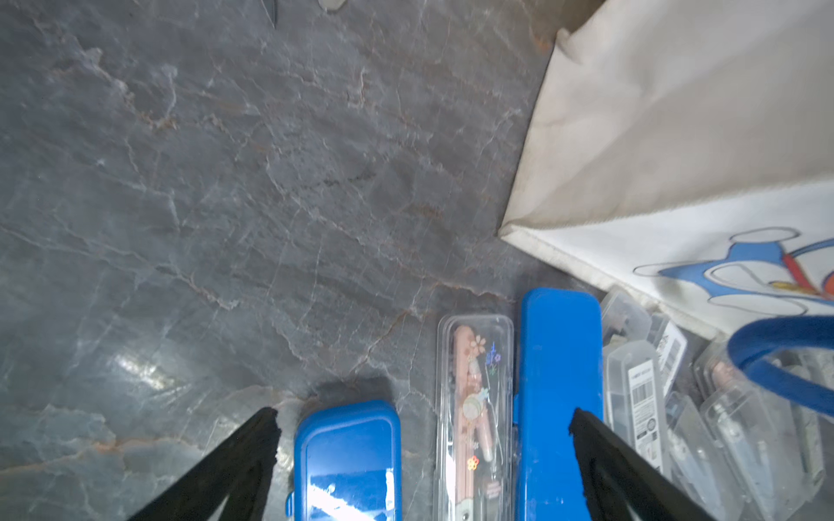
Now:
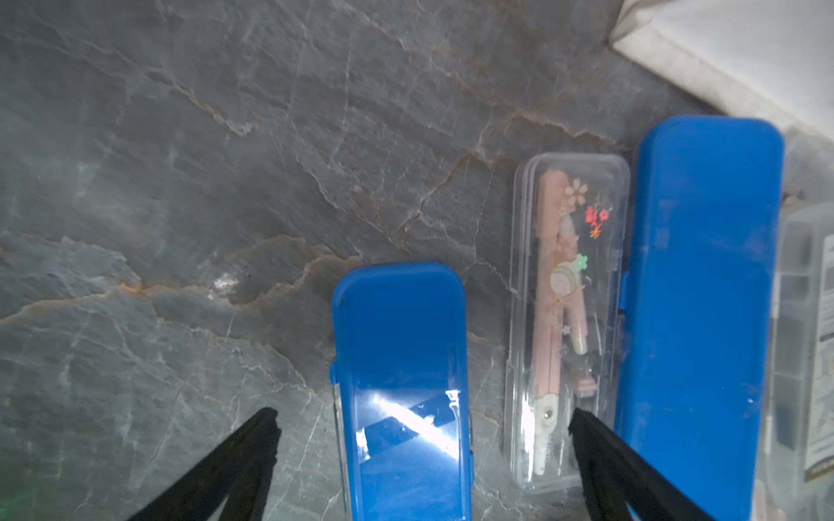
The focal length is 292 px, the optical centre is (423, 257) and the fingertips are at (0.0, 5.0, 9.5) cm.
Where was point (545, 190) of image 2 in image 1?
[458, 343]
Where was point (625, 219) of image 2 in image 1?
[513, 356]
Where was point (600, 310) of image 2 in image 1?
[500, 425]
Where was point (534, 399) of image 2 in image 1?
[455, 505]
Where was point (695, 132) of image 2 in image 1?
[550, 300]
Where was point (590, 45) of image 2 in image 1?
[486, 237]
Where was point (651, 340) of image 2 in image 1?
[534, 448]
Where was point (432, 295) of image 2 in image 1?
[375, 430]
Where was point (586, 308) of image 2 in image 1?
[489, 426]
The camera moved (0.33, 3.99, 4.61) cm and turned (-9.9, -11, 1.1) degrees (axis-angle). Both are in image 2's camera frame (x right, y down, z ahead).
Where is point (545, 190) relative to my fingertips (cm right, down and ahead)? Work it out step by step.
Match in image 1: (458, 343)
Lens distortion: small, but non-square pixels can throw off triangulation
Depth by eye: about 11.5 cm
Right of the camera = (x - centre x) * depth / focal length = (545 - 423) * 11.5 / 292 = 4.8 cm
Down from the camera = (y - centre y) * depth / focal length = (190 - 257) * 11.5 / 292 = -2.6 cm
From the fingertips = (right, down, depth) - fingertips = (4.8, -2.6, 11.5) - (0.0, 5.0, 9.5) = (4.8, -7.6, 2.0) cm
Between the fingers? no
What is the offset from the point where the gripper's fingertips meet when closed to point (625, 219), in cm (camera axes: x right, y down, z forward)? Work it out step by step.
Match in image 1: (513, 356)
Lens distortion: small, but non-square pixels can throw off triangulation
Depth by eye: about 12.4 cm
Right of the camera = (x - centre x) * depth / focal length = (625 - 423) * 12.4 / 292 = 8.6 cm
Down from the camera = (y - centre y) * depth / focal length = (219 - 257) * 12.4 / 292 = -1.6 cm
From the fingertips = (right, down, depth) - fingertips = (8.6, -1.6, 12.4) - (0.0, 5.0, 9.5) = (8.6, -6.6, 2.9) cm
Between the fingers? no
